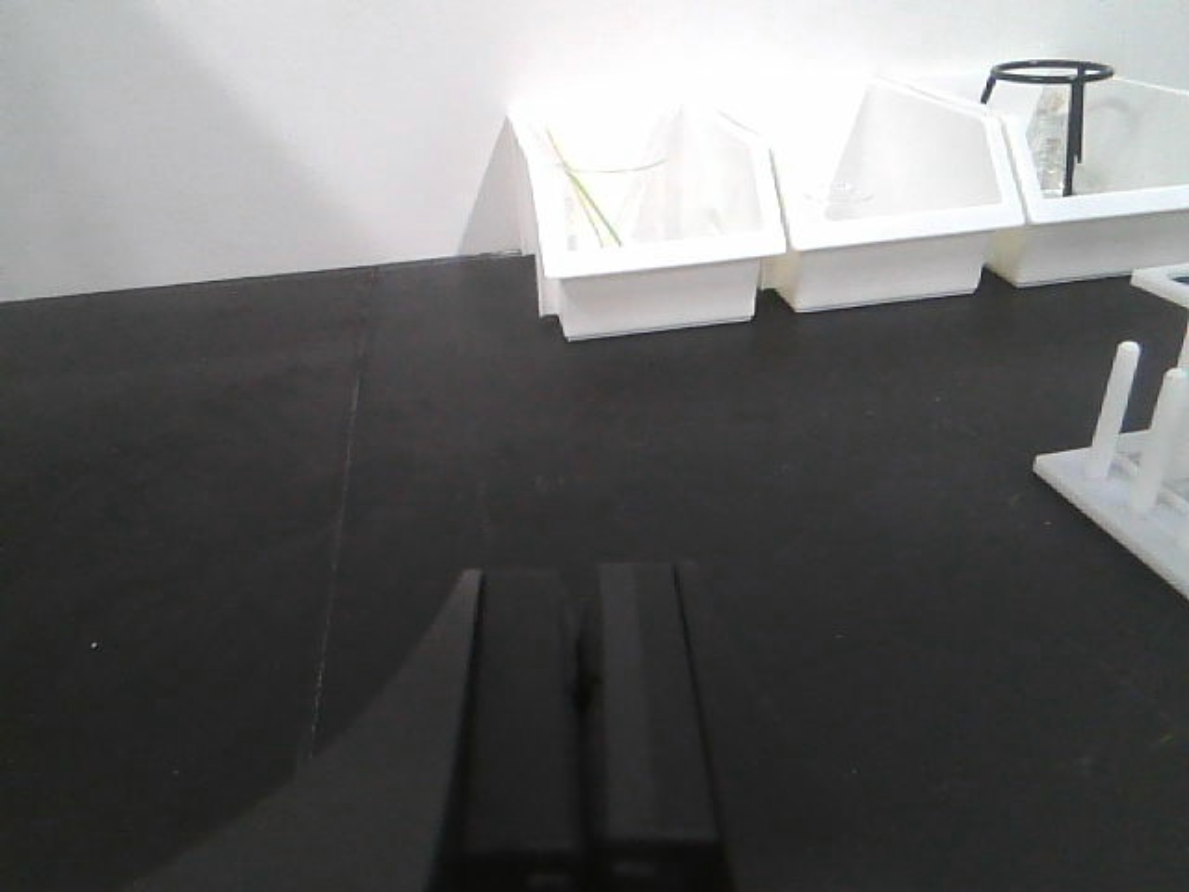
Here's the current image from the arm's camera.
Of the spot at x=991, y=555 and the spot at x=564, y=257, the spot at x=991, y=555 is lower.
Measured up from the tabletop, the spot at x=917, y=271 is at 2.7 cm.
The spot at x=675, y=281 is 4.0 cm above the tabletop.
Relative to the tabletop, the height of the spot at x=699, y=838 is 18.8 cm.
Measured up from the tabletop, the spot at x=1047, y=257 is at 2.5 cm.
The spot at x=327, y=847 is 19.5 cm above the tabletop.
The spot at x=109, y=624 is 0.0 cm above the tabletop.
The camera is 25.2 cm above the tabletop.
